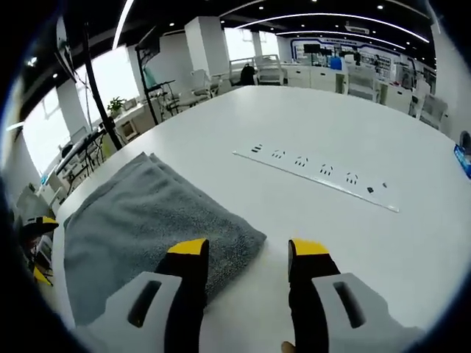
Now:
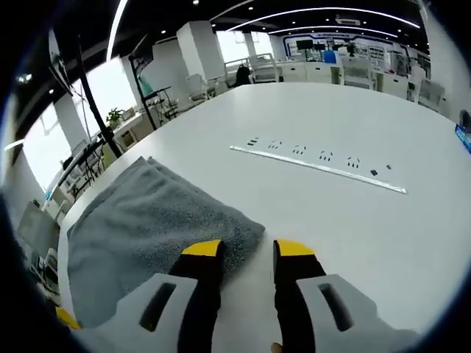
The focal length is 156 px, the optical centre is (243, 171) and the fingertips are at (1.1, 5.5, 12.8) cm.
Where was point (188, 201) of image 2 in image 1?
[193, 205]
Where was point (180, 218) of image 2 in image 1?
[185, 221]
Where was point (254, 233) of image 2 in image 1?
[256, 241]
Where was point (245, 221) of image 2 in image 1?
[249, 229]
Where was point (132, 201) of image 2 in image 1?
[134, 200]
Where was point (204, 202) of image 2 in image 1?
[209, 207]
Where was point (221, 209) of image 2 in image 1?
[225, 216]
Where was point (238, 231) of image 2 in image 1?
[242, 238]
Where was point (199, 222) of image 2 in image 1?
[203, 227]
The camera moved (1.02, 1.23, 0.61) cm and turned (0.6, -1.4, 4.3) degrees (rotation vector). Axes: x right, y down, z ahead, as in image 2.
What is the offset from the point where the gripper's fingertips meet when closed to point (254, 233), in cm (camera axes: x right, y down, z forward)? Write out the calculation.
Same point in image 1: (256, 241)
Lens distortion: small
Without the rotation = (256, 241) rotated by (-0.6, 1.4, -4.3) degrees = (265, 242)
Shift in x = 265 - 254 = 11 px
Pixels from centre = 265 - 243 = 22 px
Depth = (focal length · move right - pixels from centre · move ahead) / shift = (156 · 1.02 - 22 · 0.61) / 11 = (159.12 - 13.42) / 11 = 145.7 / 11 = 13.2 cm
Right of the camera ≈ 0.9 cm
Down from the camera ≈ 5.6 cm
From the fingertips = (right, down, depth) - fingertips = (0.9, 5.6, 13.2) - (1.1, 5.5, 12.8) = (-0.2, 0.1, 0.4) cm
Would closing now pinch that exact spot? maybe
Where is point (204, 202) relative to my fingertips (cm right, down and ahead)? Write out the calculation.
Same point in image 1: (209, 207)
Lens distortion: too large to triangulate
Depth ≈ 17.6 cm
Right of the camera ≈ -4.5 cm
Down from the camera ≈ 3.7 cm
From the fingertips = (right, down, depth) - fingertips = (-4.5, 3.7, 17.6) - (1.1, 5.5, 12.8) = (-5.6, -1.8, 4.8) cm
Would closing now pinch that exact spot? no
